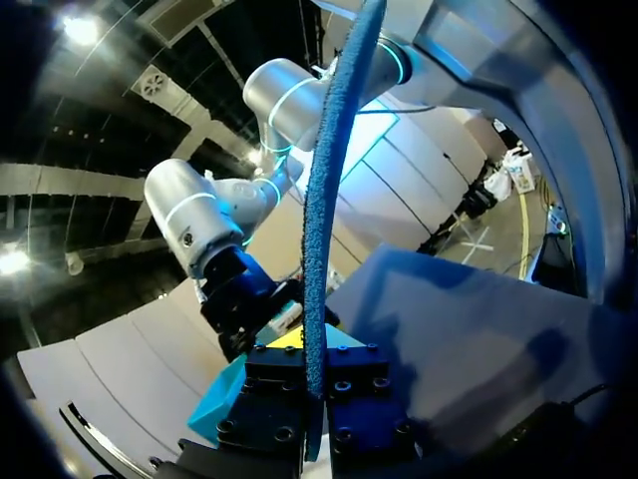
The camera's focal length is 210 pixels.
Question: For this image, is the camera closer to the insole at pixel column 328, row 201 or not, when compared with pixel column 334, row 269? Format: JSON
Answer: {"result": true}

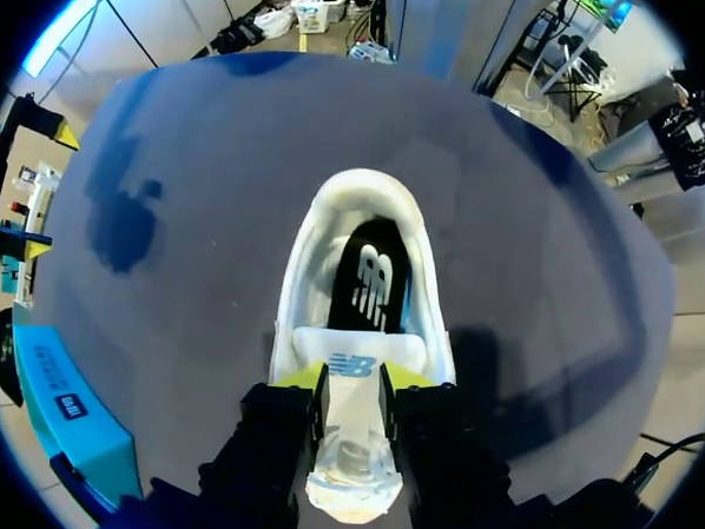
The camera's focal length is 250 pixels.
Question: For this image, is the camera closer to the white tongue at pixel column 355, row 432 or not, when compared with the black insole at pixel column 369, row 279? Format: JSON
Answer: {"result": true}

